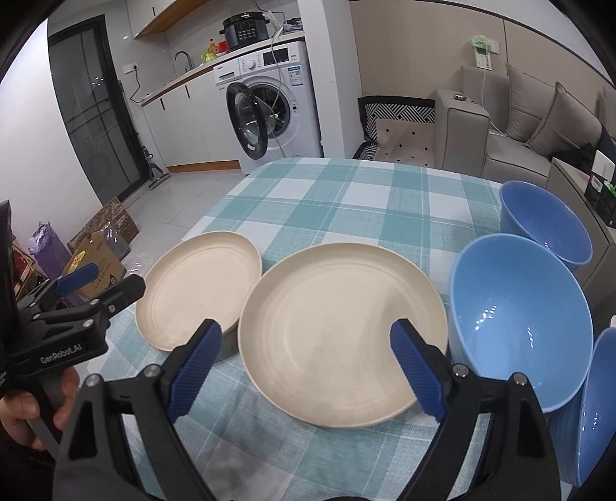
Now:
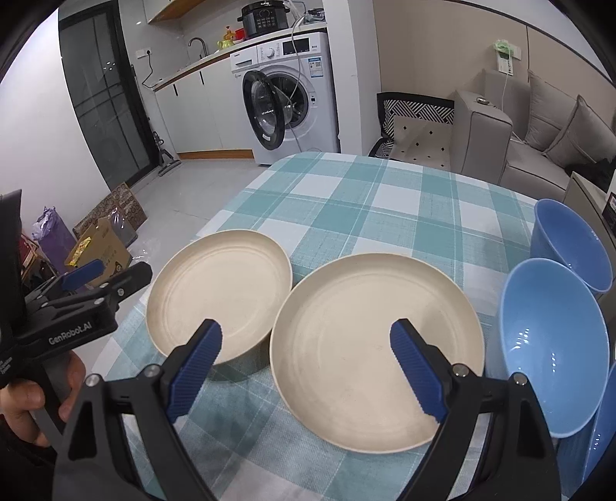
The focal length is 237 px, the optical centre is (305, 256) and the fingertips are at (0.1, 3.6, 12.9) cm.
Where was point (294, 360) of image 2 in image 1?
[262, 344]
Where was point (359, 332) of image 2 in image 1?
[324, 316]
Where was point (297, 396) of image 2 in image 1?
[266, 377]
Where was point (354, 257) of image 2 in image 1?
[317, 248]
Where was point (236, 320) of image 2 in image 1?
[213, 312]
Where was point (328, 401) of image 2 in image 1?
[297, 381]
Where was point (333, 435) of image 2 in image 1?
[303, 412]
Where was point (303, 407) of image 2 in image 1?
[272, 388]
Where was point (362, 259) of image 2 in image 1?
[325, 249]
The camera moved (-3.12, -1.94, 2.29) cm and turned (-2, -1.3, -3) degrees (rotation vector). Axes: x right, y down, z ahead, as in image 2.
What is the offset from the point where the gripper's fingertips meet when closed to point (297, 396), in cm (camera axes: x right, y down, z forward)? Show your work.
Same point in image 1: (266, 377)
Lens distortion: too large to triangulate
Estimated depth ≈ 17.2 cm
Right of the camera ≈ -0.7 cm
Down from the camera ≈ 11.6 cm
From the fingertips = (right, down, depth) - fingertips = (-0.7, 11.6, 17.2) - (0.1, 3.6, 12.9) = (-0.8, 8.0, 4.3) cm
If I closed now, would that point be between the fingertips? no
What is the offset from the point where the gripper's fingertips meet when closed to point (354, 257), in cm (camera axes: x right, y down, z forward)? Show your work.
Same point in image 1: (317, 248)
Lens distortion: small
Corrected for the turn = (317, 248) rotated by (2, 1.3, 3) degrees = (323, 240)
Disparity in x = 323 - 354 = -31 px
Pixels from centre = 323 - 305 = 18 px
Depth = (focal length * move right - pixels from centre * move ahead) / disparity = (237 * (-3.12) - 18 * 2.29) / (-31) = (-739.44 - 41.22) / (-31) = -780.66 / (-31) = 25.2 cm
Right of the camera = (x - centre x) * depth / focal length = (354 - 305) * 25.2 / 237 = 5.2 cm
Down from the camera = (y - centre y) * depth / focal length = (257 - 256) * 25.2 / 237 = 0.1 cm
From the fingertips = (right, down, depth) - fingertips = (5.2, 0.1, 25.2) - (0.1, 3.6, 12.9) = (5.1, -3.5, 12.3) cm
If I closed now, would that point be between the fingertips? no
